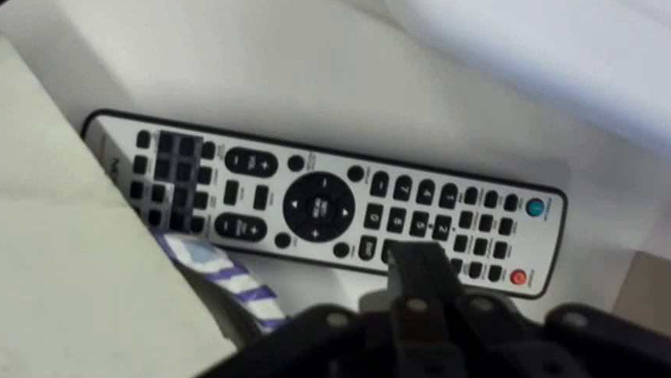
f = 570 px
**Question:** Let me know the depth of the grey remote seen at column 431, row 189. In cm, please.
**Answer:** Approximately 23.8cm

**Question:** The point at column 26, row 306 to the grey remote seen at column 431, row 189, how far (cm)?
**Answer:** Approximately 16.4cm

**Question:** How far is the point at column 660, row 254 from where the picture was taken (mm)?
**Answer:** Approximately 273mm

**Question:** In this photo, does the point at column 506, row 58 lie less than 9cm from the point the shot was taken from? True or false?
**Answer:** False

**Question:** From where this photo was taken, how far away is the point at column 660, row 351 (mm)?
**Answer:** Approximately 110mm

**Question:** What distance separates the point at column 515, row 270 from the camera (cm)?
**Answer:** Approximately 24.8cm

